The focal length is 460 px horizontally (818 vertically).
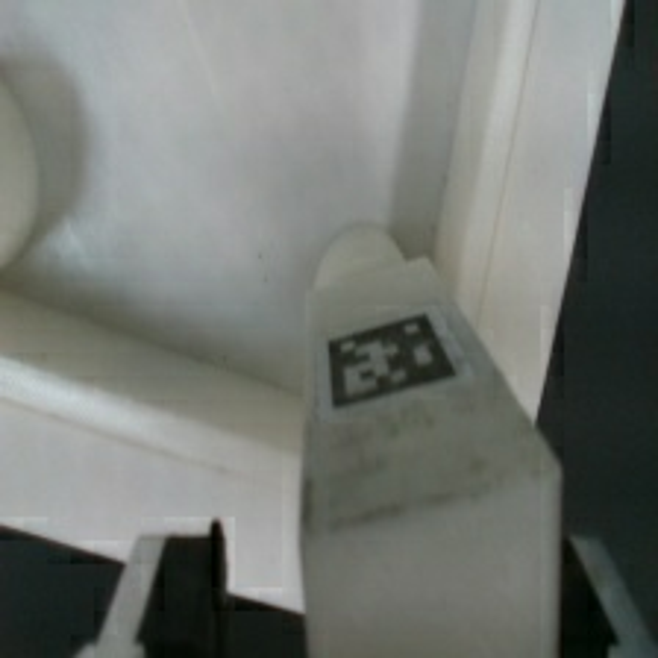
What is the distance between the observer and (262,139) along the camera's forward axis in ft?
0.447

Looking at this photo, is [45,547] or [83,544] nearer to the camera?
[83,544]

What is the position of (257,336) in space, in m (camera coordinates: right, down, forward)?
(-0.024, 0.002, 0.145)

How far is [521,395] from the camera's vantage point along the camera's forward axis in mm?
126

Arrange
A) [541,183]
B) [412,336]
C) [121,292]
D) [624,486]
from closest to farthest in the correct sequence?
[412,336], [541,183], [121,292], [624,486]

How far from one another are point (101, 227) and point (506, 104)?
4.49 inches

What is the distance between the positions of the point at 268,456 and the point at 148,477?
0.106 feet

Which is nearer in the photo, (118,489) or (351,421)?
(351,421)

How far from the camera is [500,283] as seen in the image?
0.120 meters

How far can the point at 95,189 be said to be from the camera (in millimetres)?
136

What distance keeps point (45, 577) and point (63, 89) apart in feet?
0.301

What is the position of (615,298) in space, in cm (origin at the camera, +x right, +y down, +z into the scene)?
(9.2, -0.5, 15.2)

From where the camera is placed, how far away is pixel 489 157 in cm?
11.5

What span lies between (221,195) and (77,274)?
0.148ft

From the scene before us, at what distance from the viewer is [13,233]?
0.128 m

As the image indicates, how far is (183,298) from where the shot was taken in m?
0.142

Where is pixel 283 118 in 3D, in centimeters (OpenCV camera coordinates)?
(-1.5, -3.4, 13.6)

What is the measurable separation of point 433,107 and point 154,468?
0.097 metres

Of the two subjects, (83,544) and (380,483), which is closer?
(380,483)

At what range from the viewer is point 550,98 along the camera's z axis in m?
0.113

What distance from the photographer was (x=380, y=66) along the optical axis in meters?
0.135

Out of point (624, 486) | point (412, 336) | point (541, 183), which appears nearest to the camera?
point (412, 336)

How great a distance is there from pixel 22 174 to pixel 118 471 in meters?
0.054
